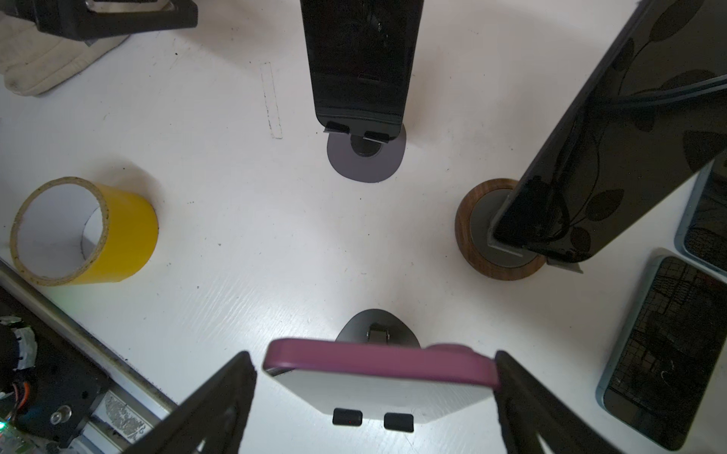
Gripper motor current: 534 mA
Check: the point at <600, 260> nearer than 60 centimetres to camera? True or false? True.
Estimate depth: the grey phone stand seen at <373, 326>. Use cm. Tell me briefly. Estimated at 24.0 centimetres.
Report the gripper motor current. 534 mA
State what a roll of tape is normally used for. It is used for sticking things together or sealing packages.
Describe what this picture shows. A gripper holds a phone-like object with a purple edge over a white table with phones on stands, a yellow roll of tape and other dark-screened devices lying on the right.
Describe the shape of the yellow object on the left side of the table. It is a hollow cylinder, like a ring.
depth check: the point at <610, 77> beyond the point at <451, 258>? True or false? False.
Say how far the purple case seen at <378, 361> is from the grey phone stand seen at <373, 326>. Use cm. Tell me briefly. Roughly 18.1 centimetres in a straight line.
